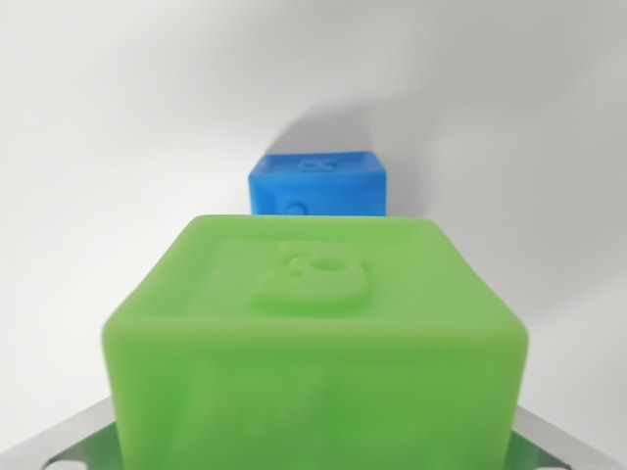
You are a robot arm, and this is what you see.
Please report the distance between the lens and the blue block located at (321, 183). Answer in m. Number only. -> 0.193
